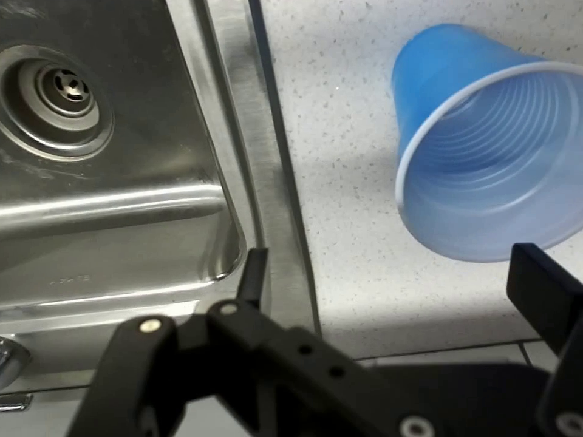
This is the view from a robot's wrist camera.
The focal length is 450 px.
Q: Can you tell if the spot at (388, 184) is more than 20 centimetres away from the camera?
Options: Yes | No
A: Yes
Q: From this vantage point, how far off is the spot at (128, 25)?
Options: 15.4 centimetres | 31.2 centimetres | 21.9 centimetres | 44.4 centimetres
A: 31.2 centimetres
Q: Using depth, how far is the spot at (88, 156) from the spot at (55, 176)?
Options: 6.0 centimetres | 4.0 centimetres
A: 4.0 centimetres
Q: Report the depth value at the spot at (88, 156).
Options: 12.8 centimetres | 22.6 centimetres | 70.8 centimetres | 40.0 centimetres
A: 40.0 centimetres
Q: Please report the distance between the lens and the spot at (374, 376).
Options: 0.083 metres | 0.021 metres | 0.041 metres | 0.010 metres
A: 0.083 metres
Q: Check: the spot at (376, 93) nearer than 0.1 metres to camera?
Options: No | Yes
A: No
